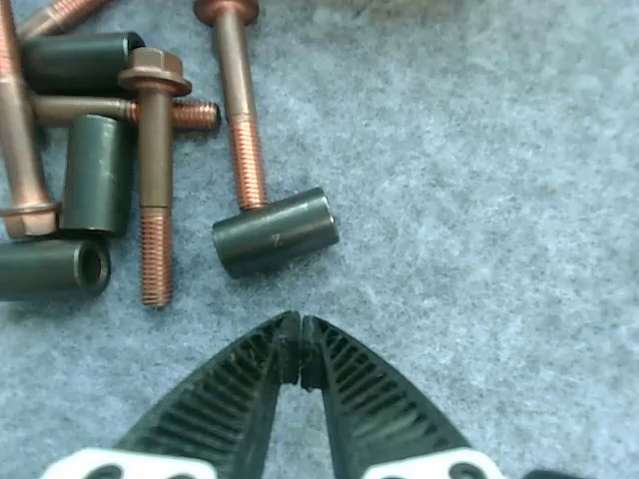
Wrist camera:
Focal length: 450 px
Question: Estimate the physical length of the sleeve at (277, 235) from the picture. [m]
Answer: 0.035

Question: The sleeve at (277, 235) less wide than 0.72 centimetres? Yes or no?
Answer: no

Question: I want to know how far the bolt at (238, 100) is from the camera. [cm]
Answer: 14.2

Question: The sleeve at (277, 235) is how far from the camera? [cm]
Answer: 12.9

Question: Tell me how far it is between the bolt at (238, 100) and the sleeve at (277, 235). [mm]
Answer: 47

